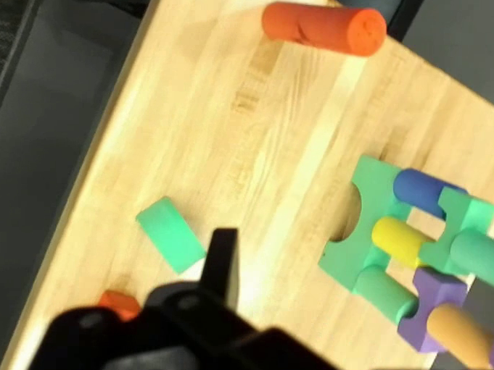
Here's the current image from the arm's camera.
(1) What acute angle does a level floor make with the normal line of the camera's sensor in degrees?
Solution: 59 degrees
